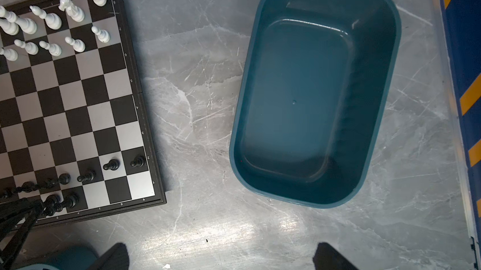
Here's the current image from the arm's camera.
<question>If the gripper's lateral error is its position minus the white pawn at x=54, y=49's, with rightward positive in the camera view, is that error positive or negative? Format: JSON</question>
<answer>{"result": "positive"}</answer>
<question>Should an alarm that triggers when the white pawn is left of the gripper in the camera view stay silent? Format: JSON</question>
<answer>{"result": "no"}</answer>
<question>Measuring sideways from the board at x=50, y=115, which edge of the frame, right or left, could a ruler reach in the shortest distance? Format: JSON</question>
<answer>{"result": "left"}</answer>
